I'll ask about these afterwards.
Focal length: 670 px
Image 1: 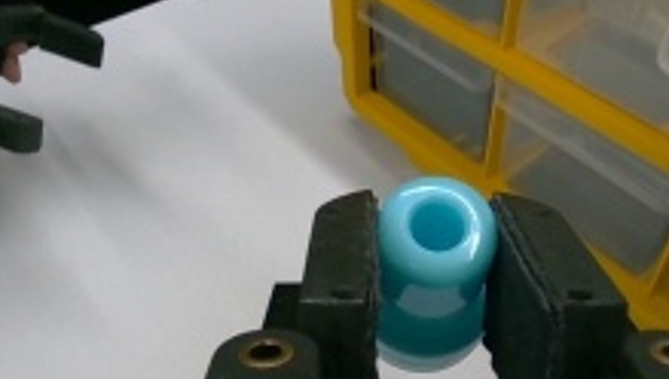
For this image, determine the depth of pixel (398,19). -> Around 40.7 cm.
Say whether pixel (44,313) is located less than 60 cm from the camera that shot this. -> Yes.
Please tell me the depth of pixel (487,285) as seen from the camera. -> Around 10.0 cm.
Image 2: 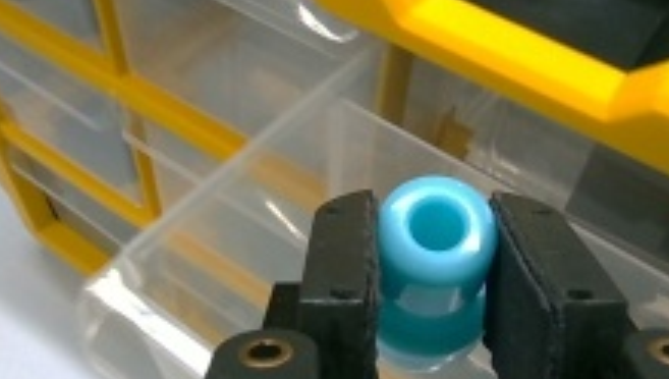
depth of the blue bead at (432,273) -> Around 9.3 cm.
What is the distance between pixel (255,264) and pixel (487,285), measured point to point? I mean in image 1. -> Around 32.1 cm.
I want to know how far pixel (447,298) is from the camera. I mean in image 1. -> Around 9.4 cm.
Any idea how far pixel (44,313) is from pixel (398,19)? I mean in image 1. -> Around 27.3 cm.
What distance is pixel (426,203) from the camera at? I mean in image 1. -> Around 9.8 cm.
